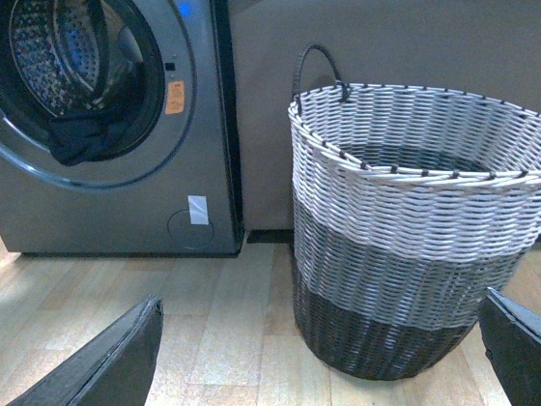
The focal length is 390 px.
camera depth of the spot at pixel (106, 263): 99.6 cm
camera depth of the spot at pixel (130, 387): 8.3 cm
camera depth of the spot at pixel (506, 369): 8.4 cm
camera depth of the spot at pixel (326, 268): 59.9 cm
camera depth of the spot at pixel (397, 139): 76.2 cm
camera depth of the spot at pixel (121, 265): 99.2 cm
